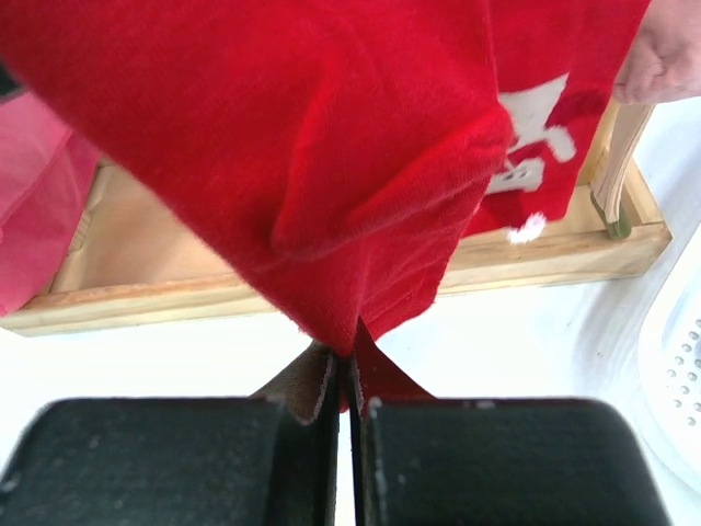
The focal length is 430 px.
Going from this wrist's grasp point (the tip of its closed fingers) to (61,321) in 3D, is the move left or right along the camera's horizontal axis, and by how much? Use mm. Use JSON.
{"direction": "left", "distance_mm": 258}

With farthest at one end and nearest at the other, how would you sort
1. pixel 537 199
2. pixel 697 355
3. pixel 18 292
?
pixel 18 292 > pixel 697 355 > pixel 537 199

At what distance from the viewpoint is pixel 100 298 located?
1.173ft

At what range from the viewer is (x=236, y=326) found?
381mm

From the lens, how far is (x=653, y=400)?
0.216 m

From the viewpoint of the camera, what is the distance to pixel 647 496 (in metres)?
0.030

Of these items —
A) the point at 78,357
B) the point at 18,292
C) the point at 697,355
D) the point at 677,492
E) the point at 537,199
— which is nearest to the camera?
the point at 537,199

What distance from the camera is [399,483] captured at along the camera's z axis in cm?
3.0

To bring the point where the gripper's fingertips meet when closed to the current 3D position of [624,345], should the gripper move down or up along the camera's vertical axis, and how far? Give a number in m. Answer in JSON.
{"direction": "down", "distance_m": 0.040}

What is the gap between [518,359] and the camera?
0.323m

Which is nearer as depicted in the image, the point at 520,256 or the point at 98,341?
the point at 520,256

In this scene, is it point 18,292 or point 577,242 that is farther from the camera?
point 18,292

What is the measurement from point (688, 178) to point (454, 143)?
16.05 inches

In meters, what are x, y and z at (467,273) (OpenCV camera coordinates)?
(0.091, 0.007, 0.327)

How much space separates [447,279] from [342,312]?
0.797 feet

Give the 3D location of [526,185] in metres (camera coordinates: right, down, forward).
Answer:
(0.086, -0.038, 0.207)

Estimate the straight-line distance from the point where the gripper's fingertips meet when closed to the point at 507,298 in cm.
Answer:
24.1

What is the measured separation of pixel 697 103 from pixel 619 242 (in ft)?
0.801

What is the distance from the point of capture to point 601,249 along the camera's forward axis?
305 millimetres

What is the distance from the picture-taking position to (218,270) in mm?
412

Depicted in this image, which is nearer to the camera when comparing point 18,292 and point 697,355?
point 697,355

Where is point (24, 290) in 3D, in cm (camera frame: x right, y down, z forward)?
(-27.6, 2.3, 36.1)

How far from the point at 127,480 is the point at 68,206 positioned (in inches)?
19.63

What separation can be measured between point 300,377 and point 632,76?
173 mm

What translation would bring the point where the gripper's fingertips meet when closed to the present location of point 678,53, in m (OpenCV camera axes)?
(0.119, -0.095, 0.001)

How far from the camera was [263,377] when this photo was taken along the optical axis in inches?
13.82

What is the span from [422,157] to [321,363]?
5.1cm
